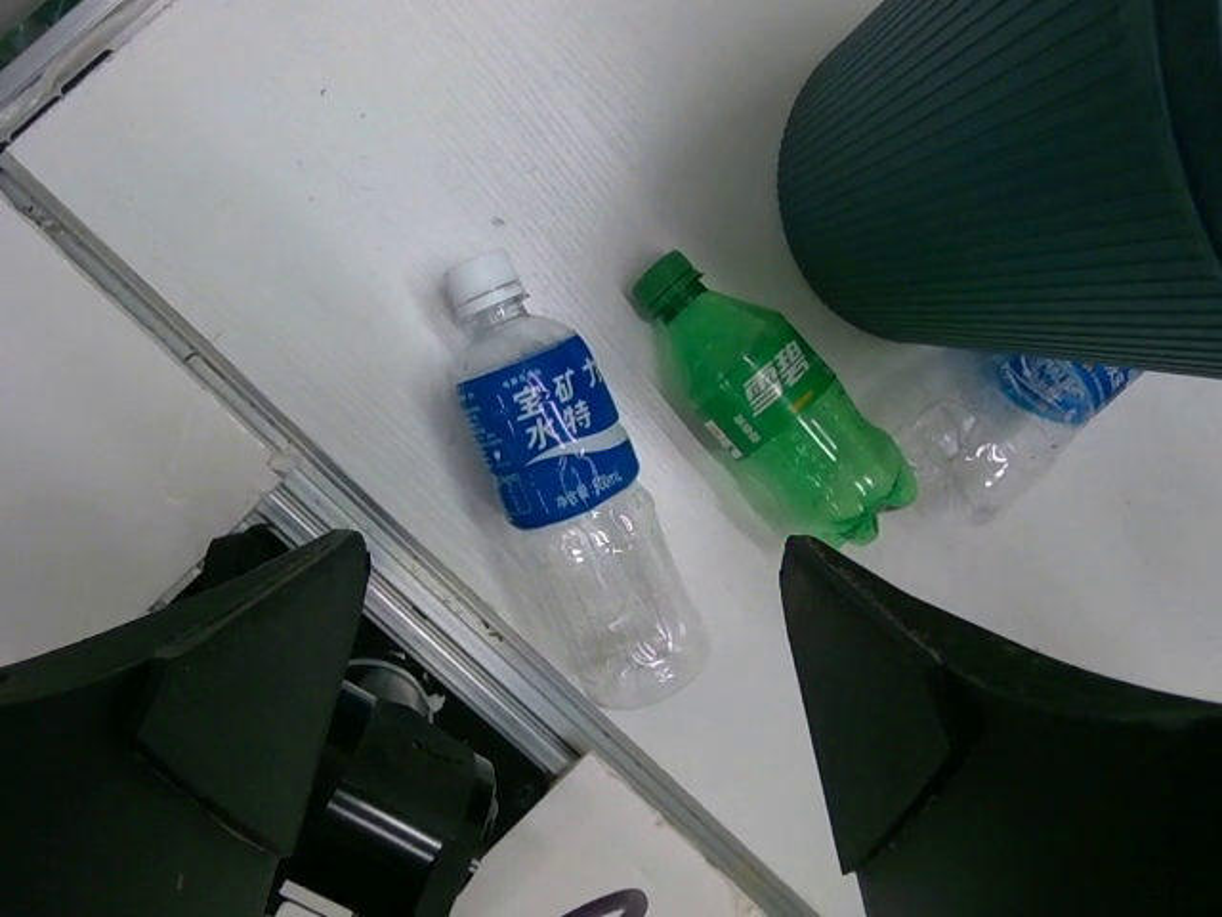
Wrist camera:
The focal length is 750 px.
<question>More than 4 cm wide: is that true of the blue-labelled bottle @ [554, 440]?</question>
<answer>yes</answer>
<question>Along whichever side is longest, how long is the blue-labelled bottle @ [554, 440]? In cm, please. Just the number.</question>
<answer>20.8</answer>
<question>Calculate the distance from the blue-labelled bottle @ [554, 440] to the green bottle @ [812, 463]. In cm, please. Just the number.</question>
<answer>11.7</answer>
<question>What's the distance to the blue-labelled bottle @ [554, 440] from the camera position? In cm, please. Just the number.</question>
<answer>30.8</answer>
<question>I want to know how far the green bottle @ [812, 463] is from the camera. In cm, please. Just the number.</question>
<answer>33.5</answer>
